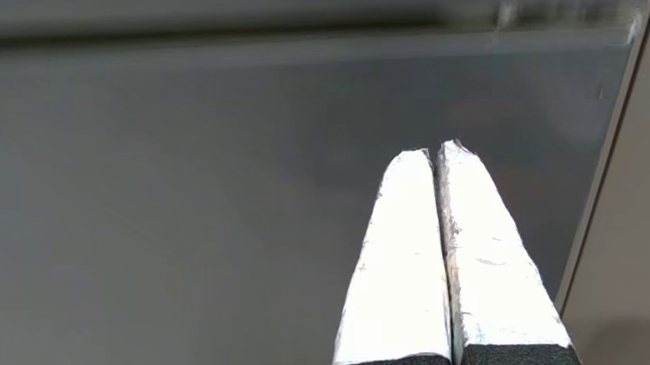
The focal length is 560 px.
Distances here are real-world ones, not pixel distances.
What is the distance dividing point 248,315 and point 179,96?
0.433 feet

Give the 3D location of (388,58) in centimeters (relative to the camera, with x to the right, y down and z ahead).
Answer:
(2.4, -4.8, 21.6)

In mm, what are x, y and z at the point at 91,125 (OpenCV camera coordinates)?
(-94, -23, 237)

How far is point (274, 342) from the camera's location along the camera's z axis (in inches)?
12.69

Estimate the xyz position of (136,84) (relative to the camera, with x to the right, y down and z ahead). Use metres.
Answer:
(-0.072, -0.038, 0.227)

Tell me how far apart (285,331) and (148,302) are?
74mm

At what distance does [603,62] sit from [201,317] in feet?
0.768

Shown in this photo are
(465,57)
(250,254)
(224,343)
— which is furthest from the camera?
(224,343)

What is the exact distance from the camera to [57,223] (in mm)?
267

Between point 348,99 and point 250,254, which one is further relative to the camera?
point 250,254

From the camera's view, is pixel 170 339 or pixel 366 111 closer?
pixel 366 111

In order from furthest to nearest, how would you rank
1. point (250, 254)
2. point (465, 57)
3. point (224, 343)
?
point (224, 343), point (250, 254), point (465, 57)

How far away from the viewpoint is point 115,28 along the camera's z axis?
0.215 m

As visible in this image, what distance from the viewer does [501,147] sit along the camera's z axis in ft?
0.783

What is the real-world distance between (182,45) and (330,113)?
0.061 metres

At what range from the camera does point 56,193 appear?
257mm

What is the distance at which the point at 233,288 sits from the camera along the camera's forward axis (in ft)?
0.960

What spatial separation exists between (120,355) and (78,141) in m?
0.146

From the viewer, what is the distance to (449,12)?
205 millimetres

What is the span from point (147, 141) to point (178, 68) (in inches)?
1.46

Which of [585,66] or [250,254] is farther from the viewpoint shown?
[250,254]

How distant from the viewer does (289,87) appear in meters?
0.225

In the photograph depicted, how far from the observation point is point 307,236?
10.62 inches
